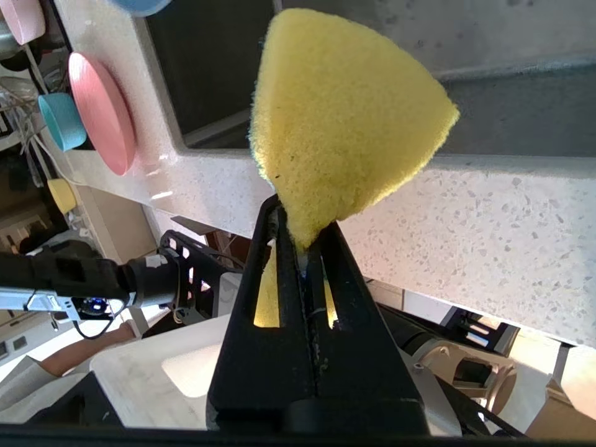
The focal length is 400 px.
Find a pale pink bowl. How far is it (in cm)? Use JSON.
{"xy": [102, 107], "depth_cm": 64.2}
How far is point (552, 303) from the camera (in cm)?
22.2
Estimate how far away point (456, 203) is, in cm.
24.5
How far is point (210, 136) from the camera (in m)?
0.56
